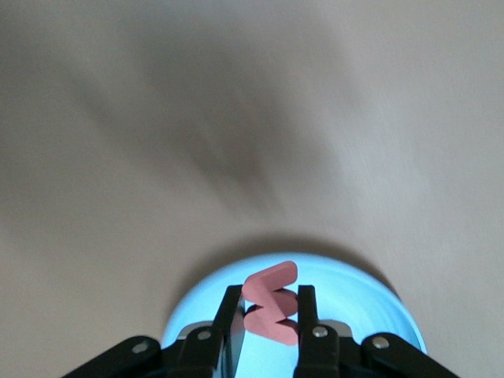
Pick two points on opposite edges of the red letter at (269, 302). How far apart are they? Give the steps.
Actual size: about 3.1 cm
Opposite edges: (269, 268), (270, 339)
Apparent size = sqrt((270 - 269)^2 + (339 - 268)^2) = 71 px
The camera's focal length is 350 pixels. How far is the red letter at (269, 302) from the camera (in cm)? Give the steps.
Distance = focal length * actual size / apparent size = 350 * 3.1 / 71 = 15.3 cm
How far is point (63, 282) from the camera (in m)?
0.273
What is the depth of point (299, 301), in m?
0.143
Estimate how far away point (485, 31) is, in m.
0.226
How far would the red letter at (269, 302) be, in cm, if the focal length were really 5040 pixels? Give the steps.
Distance = focal length * actual size / apparent size = 5040 * 3.1 / 71 = 220.1 cm
